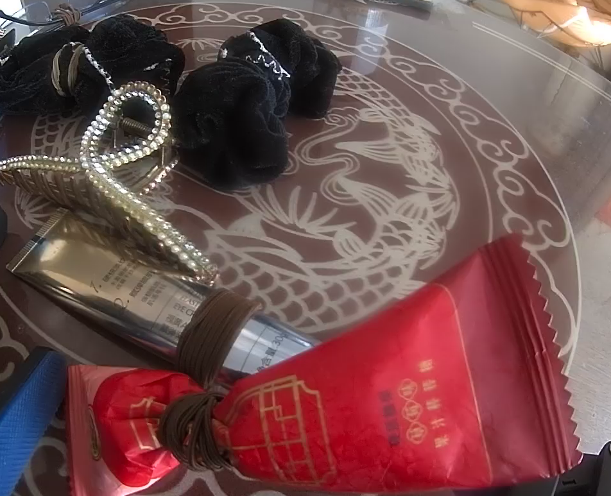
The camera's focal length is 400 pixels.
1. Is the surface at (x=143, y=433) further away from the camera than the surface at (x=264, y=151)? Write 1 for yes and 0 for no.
0
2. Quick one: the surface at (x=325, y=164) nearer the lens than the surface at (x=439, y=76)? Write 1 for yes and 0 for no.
1
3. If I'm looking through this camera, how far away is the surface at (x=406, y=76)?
9.0 inches
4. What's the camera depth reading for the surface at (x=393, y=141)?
7.3 inches
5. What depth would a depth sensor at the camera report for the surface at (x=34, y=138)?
6.1 inches
